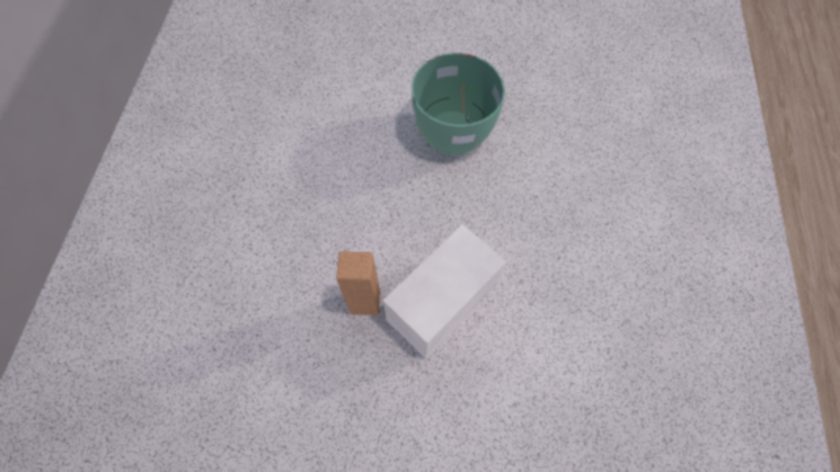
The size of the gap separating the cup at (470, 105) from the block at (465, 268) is 7.4 centimetres.
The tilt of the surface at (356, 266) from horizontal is 0°.
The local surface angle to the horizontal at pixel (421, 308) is 0°.
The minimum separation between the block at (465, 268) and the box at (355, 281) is 0.7 centimetres.
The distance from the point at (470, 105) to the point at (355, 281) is 20.9 centimetres.
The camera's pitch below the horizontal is 65°.
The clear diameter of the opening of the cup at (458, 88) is 6.8 centimetres.
